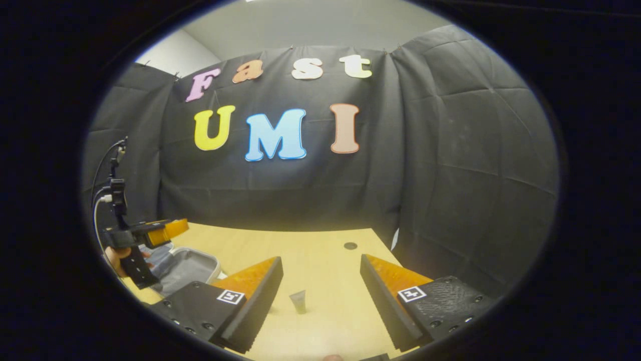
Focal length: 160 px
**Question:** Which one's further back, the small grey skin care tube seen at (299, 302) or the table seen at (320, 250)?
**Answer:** The table

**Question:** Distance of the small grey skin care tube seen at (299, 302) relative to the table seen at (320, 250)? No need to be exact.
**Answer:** 32 cm

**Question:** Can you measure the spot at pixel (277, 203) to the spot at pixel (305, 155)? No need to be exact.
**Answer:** 32 cm

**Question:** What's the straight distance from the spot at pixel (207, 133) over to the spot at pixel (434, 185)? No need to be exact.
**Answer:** 126 cm

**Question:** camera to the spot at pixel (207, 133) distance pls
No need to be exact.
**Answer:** 74 cm

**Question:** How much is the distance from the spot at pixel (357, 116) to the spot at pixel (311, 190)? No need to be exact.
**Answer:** 51 cm

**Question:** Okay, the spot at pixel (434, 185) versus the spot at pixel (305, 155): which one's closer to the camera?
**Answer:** The spot at pixel (434, 185)

